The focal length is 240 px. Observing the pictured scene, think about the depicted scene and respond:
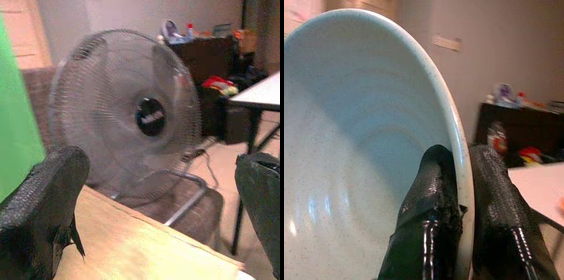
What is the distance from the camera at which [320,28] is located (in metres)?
0.105

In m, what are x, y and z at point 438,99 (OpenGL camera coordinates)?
(0.004, 0.012, -0.068)

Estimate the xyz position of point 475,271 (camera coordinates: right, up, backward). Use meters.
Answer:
(0.013, -0.034, -0.060)

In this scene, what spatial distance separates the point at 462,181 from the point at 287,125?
123 mm

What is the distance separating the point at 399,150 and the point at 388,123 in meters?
0.016

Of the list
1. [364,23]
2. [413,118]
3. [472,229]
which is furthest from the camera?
[413,118]

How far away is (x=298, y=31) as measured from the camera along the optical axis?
108mm

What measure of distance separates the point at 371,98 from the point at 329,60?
1.08 inches

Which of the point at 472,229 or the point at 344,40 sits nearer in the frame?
the point at 472,229

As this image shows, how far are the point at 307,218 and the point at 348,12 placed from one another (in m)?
0.117

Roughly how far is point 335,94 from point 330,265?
94mm

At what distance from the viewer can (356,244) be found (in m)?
0.133

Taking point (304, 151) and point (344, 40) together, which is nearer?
point (344, 40)

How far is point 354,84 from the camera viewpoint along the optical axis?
0.431 ft

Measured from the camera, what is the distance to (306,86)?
0.447 feet

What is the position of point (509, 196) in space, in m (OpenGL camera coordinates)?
(0.022, -0.015, -0.060)

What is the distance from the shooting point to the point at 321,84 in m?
0.135

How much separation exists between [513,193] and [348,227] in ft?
0.351

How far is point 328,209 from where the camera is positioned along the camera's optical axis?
0.144m

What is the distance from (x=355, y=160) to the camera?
5.64 inches

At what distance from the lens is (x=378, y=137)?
0.135 m

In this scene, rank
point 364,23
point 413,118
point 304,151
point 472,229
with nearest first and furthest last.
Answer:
1. point 472,229
2. point 364,23
3. point 413,118
4. point 304,151

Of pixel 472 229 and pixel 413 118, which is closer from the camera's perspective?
pixel 472 229
